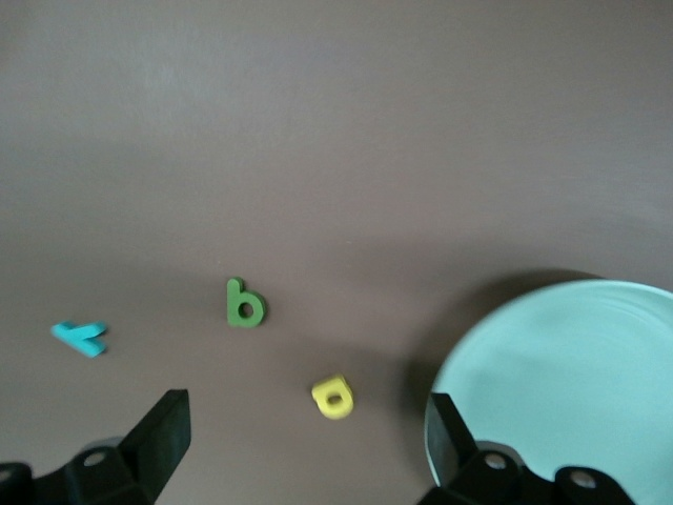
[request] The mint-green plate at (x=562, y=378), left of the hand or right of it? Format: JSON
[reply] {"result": "right"}
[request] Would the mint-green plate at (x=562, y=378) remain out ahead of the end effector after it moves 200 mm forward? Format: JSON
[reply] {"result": false}
